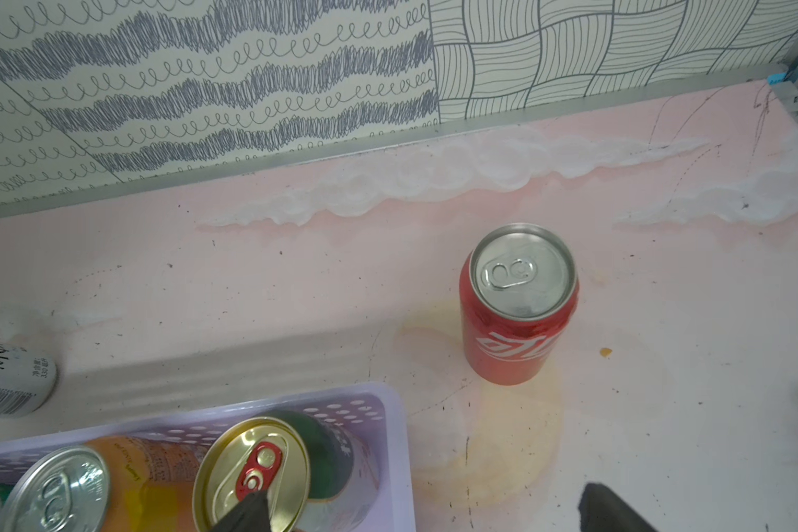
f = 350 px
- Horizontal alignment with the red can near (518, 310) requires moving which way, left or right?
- Right.
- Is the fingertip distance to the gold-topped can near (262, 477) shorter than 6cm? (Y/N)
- N.
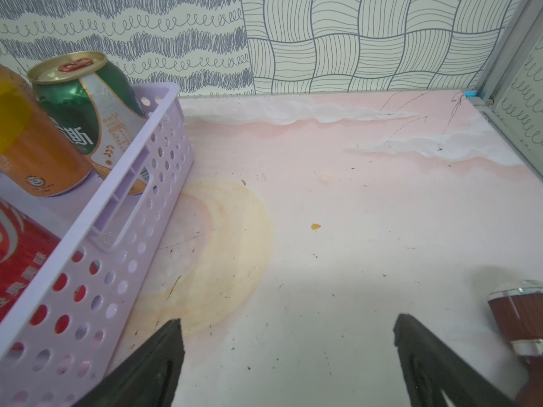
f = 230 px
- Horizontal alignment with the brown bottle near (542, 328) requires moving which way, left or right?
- Right.
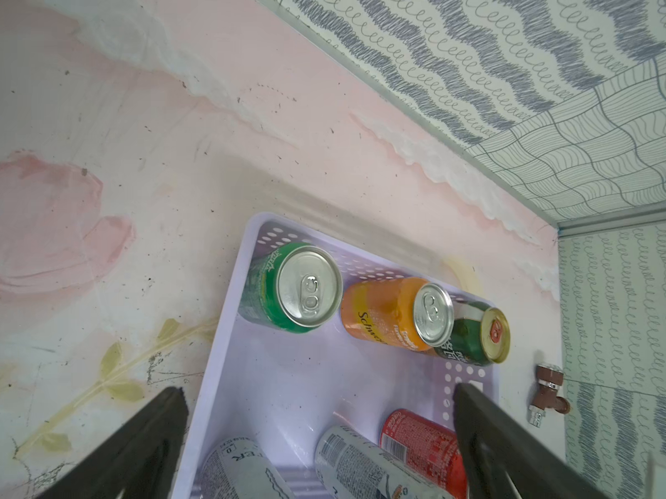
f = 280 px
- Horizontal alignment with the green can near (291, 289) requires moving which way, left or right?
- Left.
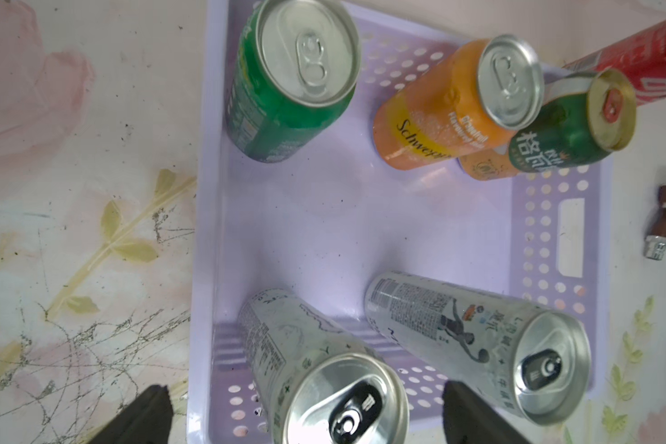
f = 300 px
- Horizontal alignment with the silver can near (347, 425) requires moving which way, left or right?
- Right.
